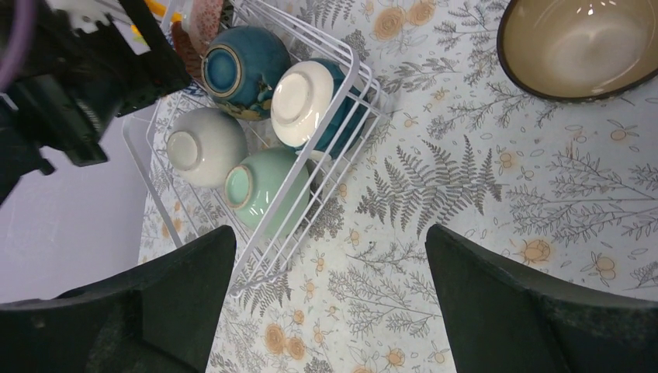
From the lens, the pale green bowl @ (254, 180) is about 384 millimetres away.
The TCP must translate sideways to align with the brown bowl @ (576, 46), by 196 millimetres to the right.
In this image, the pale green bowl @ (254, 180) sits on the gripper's left.
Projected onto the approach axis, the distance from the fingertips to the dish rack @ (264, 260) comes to 150 millimetres.
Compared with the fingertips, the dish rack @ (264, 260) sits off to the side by 97 millimetres to the left.
